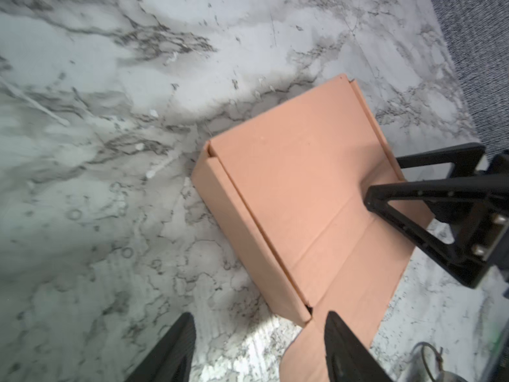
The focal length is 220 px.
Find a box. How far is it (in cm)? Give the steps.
Pixel: (284, 173)
Edges: (267, 111), (370, 342)
Span in the image = sqrt((370 - 267)^2 + (342 - 111)^2) = 253 px
Real span: about 14.2 cm
Distance = focal length * real span / span in the image = 220 * 14.2 / 253 = 12.3 cm
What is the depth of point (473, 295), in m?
0.30
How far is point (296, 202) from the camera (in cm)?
12.3
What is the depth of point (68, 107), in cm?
11.7
